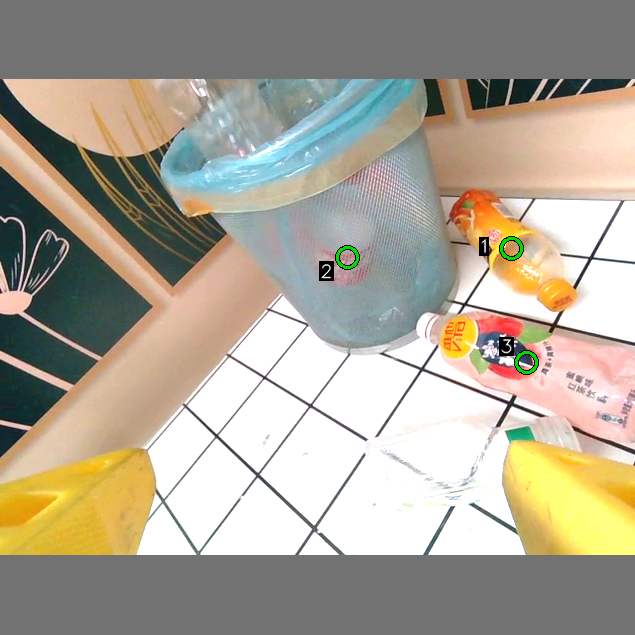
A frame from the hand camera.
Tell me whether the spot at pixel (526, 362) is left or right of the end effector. right
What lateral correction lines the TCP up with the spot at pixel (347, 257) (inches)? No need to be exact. right 1
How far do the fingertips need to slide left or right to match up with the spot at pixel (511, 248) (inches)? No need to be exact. right 8
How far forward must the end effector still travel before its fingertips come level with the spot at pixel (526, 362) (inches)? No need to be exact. 8
